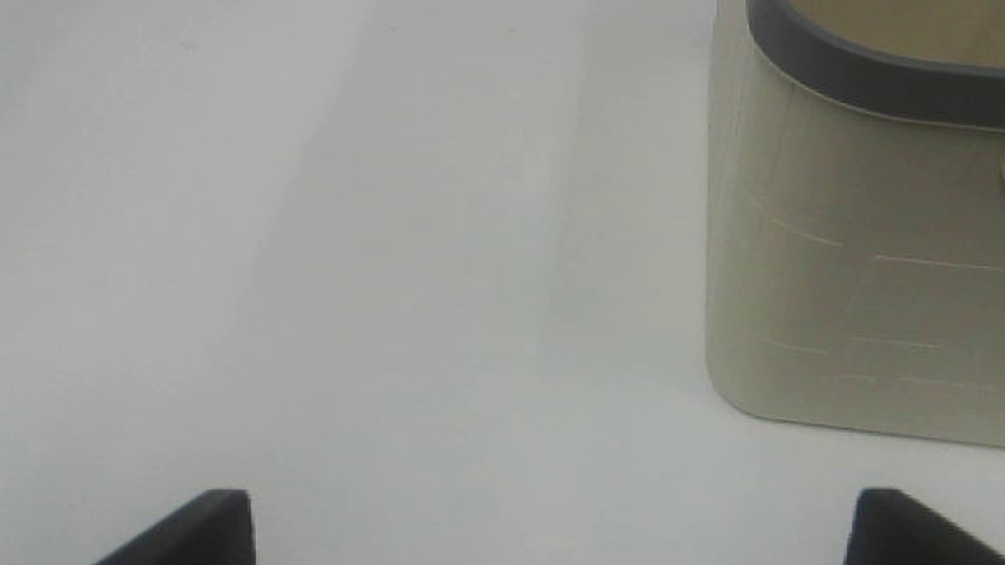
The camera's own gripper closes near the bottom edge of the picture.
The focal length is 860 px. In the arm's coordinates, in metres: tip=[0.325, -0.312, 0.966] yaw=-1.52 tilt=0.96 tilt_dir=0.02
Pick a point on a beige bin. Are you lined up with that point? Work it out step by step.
Beige bin: at (894, 253)
Where the gripper would land if lowered straight down: below the image
Error right in the image ~ 0.130 m
Error up in the image ~ 0.151 m
Image right, in the arm's axes = (cos(yaw), sin(yaw)) = (cos(-1.52), sin(-1.52)) = (0.051, -0.999)
Image up, in the arm's axes = (-sin(yaw), cos(yaw)) = (0.999, 0.051)
Move = error right * image right + error up * image up = 0.130 * (0.051, -0.999) + 0.151 * (0.999, 0.051) = (0.157, -0.122) m
Goal = tip + move = (0.325, -0.312) + (0.157, -0.122) = (0.482, -0.434) m
Distance to move = sqrt(0.157**2 + (-0.122)**2) = 0.199 m
Lined up (within 0.02 m)? 0.199 >= 0.02, so no
